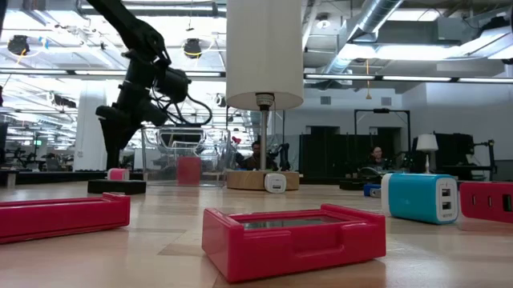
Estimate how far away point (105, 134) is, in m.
0.54
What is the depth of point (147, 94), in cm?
58.0
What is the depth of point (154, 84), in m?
0.61
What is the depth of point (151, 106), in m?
0.57
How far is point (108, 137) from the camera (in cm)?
54.2
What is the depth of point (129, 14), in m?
0.55
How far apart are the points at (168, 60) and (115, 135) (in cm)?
20.1
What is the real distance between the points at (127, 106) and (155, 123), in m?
0.07
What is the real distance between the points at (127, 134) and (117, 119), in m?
0.14
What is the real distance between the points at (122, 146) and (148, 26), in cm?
27.9
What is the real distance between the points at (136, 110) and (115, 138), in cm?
7.2
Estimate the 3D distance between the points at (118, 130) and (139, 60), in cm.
15.3
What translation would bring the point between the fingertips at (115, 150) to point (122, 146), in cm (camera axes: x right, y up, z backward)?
-0.1, 1.1, -3.0
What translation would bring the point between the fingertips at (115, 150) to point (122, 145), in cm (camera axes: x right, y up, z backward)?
-0.1, 1.2, -3.0
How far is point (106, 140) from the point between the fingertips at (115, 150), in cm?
5.0
